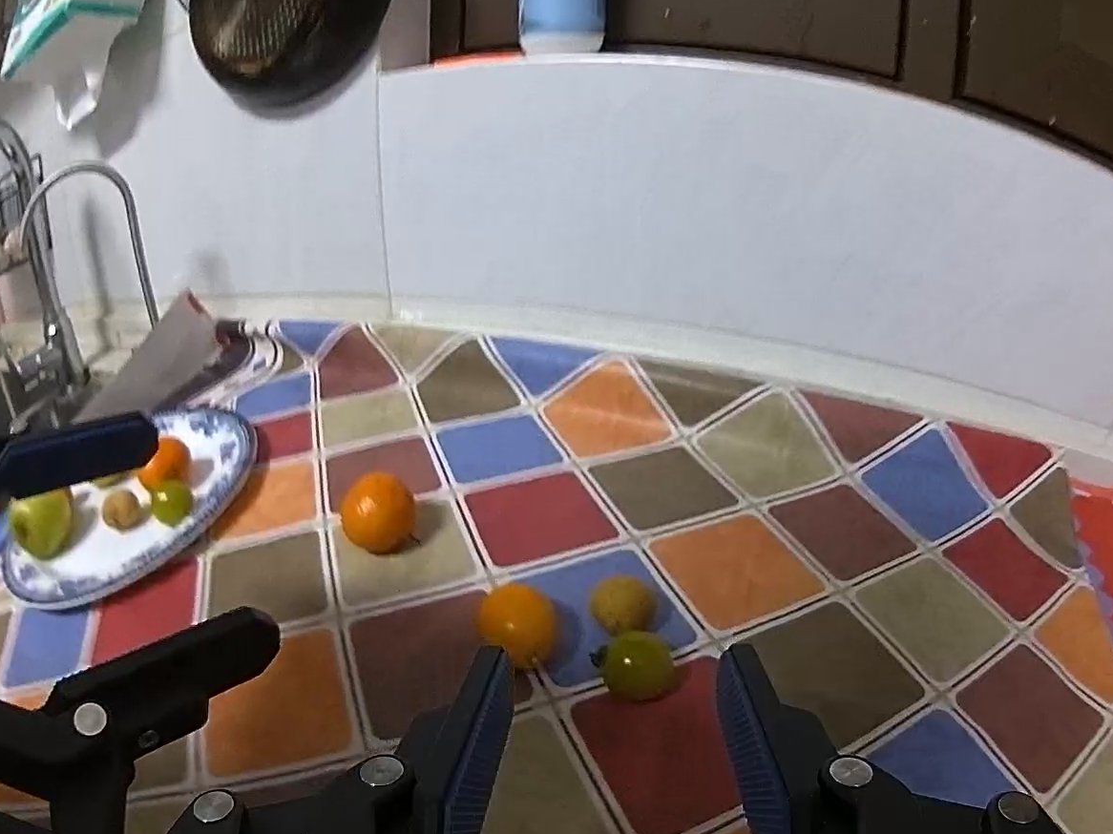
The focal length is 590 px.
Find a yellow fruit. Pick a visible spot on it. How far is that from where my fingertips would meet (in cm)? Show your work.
Where the fingertips would meet: pixel (620, 663), depth ≈ 12.9 cm
Yellow fruit: pixel (621, 604), depth ≈ 24.2 cm
Ahead = object depth - fingertip depth = 24.2 - 12.9 = 11.3 cm
Right of the fingertips ≈ 0.2 cm
Down from the fingertips ≈ 0.6 cm
Straight-line distance = sqrt(ahead^2 + right^2 + down^2) = sqrt(11.3^2 + 0.2^2 + 0.6^2) = 11.3 cm
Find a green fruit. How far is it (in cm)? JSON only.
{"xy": [638, 666], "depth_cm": 21.6}
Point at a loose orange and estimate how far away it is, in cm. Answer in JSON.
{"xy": [378, 510], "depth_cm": 26.9}
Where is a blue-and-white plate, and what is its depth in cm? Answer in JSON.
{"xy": [220, 485], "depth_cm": 30.7}
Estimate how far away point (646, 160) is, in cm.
33.1
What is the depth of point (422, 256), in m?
0.409
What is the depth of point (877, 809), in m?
0.067
